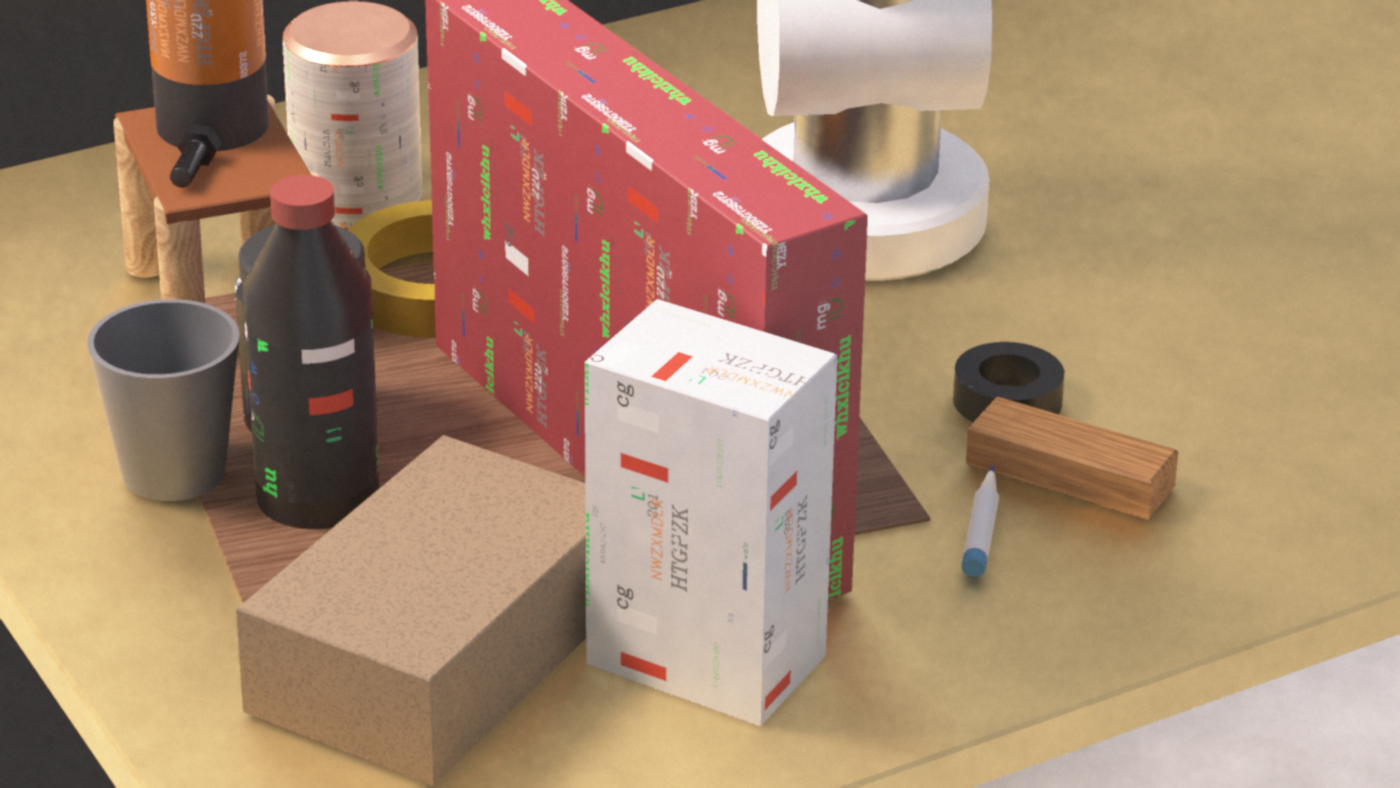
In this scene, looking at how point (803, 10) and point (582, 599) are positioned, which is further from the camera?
point (803, 10)

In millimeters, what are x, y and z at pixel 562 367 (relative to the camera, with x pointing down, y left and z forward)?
(-13, 69, 1822)

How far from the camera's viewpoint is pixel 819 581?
168.3cm

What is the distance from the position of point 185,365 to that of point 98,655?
188mm

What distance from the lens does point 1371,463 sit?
1.862 m

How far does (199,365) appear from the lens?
1.834 meters

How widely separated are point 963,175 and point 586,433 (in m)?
0.469

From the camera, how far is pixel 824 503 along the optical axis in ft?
5.452

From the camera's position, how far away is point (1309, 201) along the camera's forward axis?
2.092 m

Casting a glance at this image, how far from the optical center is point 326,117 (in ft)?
6.590

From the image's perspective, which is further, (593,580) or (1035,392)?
(1035,392)

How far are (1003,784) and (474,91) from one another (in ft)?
3.948

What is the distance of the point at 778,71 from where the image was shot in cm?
195.1

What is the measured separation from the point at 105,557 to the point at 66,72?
553mm

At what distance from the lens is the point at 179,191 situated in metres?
1.894

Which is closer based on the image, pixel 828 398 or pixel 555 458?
pixel 828 398

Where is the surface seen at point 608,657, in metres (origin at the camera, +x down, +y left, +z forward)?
(0.123, 0.043, 1.698)
